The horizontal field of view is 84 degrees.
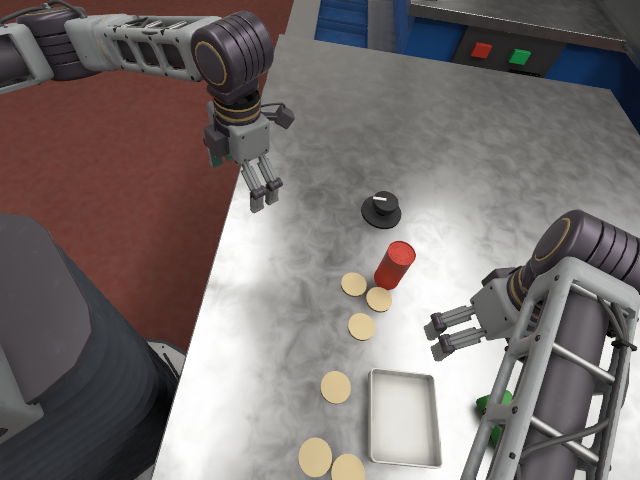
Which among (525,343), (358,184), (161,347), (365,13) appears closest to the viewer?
(525,343)

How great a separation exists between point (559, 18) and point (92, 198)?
254.8cm

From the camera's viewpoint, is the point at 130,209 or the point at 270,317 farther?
the point at 130,209

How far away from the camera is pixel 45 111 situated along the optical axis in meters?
2.205

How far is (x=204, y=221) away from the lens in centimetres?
190.1

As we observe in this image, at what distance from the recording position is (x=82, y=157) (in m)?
2.040

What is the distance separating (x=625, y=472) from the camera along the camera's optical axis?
67.9 cm

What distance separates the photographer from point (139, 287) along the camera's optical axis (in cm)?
165.6

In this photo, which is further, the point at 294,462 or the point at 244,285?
the point at 244,285

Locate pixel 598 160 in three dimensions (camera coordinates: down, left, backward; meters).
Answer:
(-0.272, -0.952, -1.208)

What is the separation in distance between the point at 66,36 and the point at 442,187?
92.2 cm

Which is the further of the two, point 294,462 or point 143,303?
point 143,303

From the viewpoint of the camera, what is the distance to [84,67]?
603 mm

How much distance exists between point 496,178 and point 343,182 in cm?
48.9

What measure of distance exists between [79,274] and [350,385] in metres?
0.542

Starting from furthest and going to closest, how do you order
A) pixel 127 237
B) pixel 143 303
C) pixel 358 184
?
pixel 127 237 → pixel 143 303 → pixel 358 184

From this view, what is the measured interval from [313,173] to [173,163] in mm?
1407

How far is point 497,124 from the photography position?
4.104 ft

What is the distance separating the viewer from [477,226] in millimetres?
977

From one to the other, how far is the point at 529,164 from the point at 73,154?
2305 millimetres

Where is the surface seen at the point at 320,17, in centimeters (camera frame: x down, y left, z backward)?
(-130.3, -0.3, -206.9)

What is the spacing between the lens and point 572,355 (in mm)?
266

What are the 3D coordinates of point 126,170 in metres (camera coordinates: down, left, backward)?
(-0.399, 1.111, -2.027)
